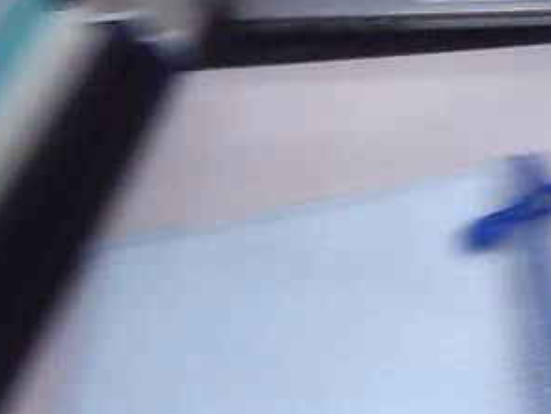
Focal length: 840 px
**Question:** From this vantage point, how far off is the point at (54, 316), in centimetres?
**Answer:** 46.1 cm

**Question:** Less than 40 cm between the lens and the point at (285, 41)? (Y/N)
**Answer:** N

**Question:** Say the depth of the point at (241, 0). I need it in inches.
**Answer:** 22.0 in

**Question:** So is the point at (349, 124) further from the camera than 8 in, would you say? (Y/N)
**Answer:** Y

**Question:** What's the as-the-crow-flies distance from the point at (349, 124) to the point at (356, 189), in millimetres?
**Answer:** 53 mm

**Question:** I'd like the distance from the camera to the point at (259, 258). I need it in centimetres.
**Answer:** 44.0 cm

